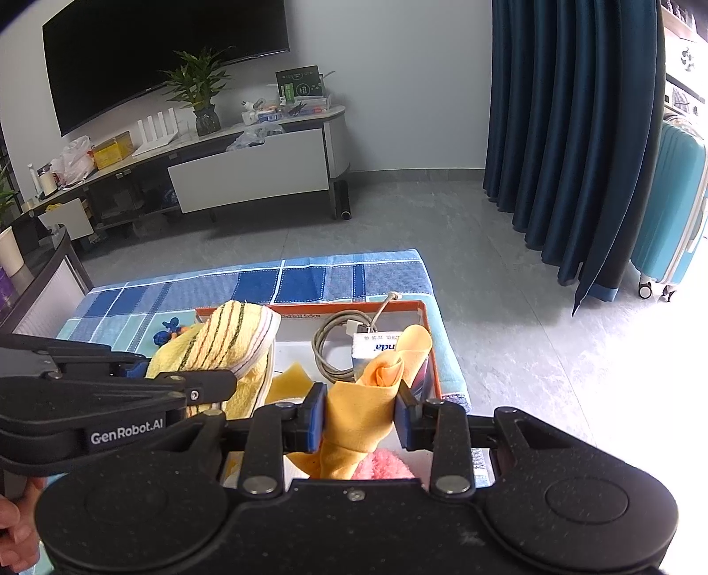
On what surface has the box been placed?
It rests on a surface covered with a blue checked cloth.
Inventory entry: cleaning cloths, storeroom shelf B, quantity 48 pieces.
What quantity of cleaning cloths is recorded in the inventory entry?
48 pieces
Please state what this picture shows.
A black gripper holds a piece of yellow-orange cloth above a box of assorted items in an indoor room.
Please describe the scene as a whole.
In the foreground, a black gripper grasps a soft fabric item over an open box that contains a coiled cable and other objects. Behind it, a long cabinet holding a plant and various items stands beneath a wall-mounted screen. To the right, a dark blue curtain hangs near a light blue suitcase on a grey tiled floor.
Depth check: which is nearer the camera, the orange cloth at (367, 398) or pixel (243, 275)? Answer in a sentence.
When the orange cloth at (367, 398) and pixel (243, 275) are compared by distance to the camera, the closer is the orange cloth at (367, 398).
